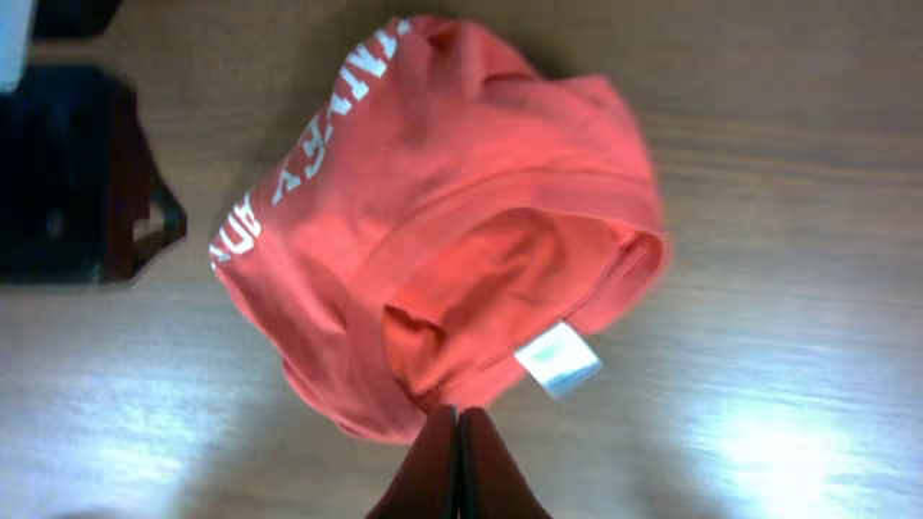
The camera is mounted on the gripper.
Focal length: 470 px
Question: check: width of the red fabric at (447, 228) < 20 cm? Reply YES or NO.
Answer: NO

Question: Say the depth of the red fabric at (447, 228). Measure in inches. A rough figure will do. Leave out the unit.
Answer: 9

